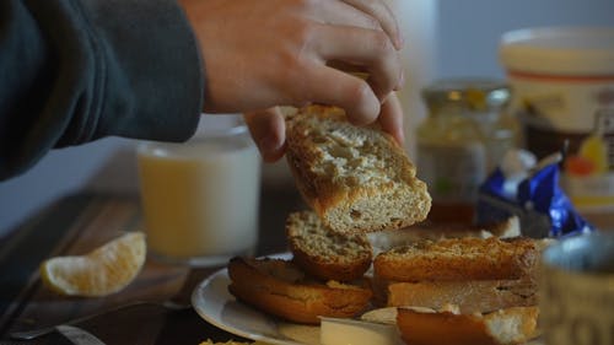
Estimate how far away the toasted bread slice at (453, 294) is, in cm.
71.1
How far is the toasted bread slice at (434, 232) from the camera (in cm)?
84.8
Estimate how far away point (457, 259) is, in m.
0.719
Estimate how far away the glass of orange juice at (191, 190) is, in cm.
94.3
